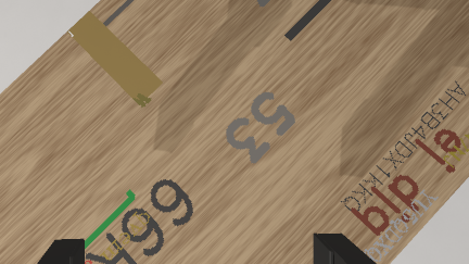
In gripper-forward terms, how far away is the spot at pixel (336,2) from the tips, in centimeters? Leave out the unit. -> 6.7
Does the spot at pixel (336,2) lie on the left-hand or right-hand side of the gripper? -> right
